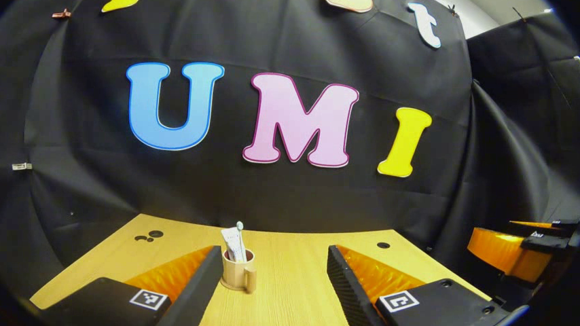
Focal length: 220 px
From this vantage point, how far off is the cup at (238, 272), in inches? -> ~17.0 inches.
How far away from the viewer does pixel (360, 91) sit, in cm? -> ~68.1 centimeters.
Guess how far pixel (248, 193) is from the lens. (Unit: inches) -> ~28.3 inches.
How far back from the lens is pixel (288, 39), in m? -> ~0.603 meters.
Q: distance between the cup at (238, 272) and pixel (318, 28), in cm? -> ~85.0 centimeters.
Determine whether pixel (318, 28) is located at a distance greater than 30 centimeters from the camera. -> Yep.
